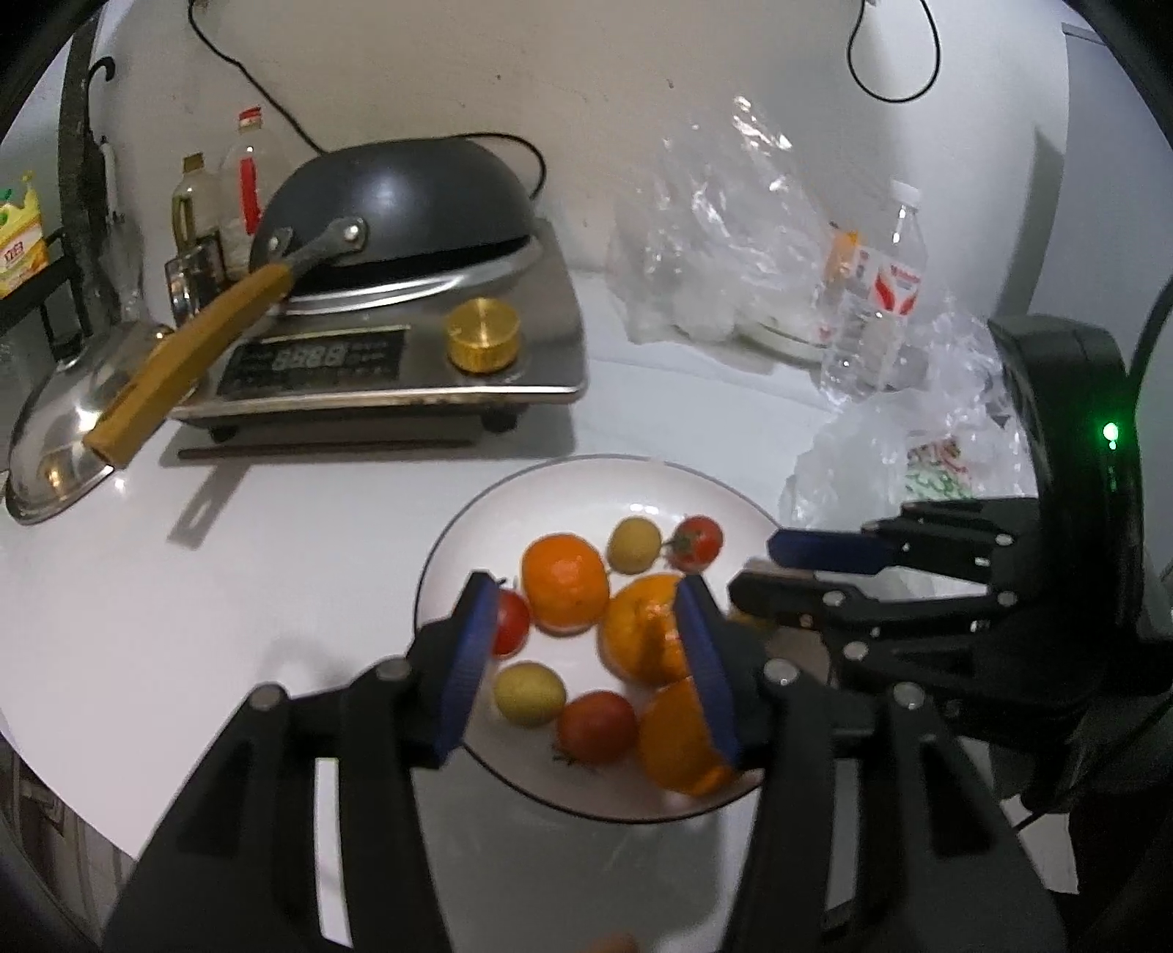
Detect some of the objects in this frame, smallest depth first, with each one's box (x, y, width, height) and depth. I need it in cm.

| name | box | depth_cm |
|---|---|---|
| orange fruit | [637, 678, 101, 120] | 11.9 |
| red tomato | [556, 691, 82, 74] | 13.4 |
| orange fruit | [600, 573, 88, 114] | 15.4 |
| orange fruit | [521, 534, 89, 101] | 16.6 |
| red tomato | [493, 589, 38, 69] | 16.8 |
| red tomato | [666, 516, 58, 57] | 20.4 |
| silver induction cooker | [171, 221, 415, 228] | 22.5 |
| white plate | [415, 456, 362, 367] | 23.3 |
| clear plastic bag | [780, 302, 257, 229] | 27.0 |
| black wok | [251, 137, 283, 155] | 29.3 |
| clear plastic bottle | [820, 180, 107, 224] | 29.5 |
| clear plastic bag | [607, 97, 226, 246] | 32.5 |

